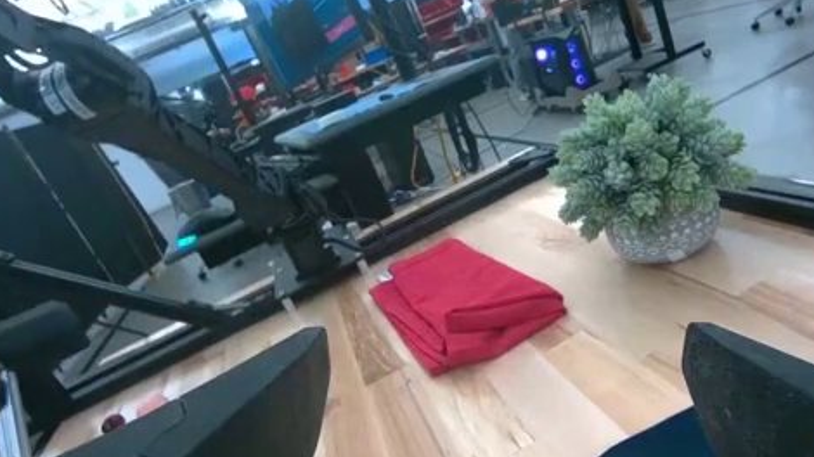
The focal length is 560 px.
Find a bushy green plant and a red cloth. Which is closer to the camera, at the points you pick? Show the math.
Bushy green plant: at (643, 170), depth ≈ 40.1 cm
Red cloth: at (461, 331), depth ≈ 46.1 cm
Compare the depths: 40.1 < 46.1
Closer: bushy green plant
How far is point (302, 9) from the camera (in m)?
1.15
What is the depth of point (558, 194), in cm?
72.3
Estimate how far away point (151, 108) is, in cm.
49.8
